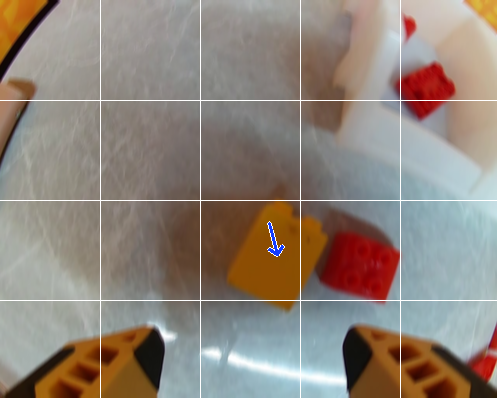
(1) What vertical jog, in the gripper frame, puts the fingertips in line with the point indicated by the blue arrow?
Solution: up 1.4 cm
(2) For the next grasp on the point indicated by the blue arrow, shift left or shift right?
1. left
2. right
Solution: 2
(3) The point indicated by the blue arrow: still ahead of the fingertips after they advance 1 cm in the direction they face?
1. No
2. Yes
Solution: 2
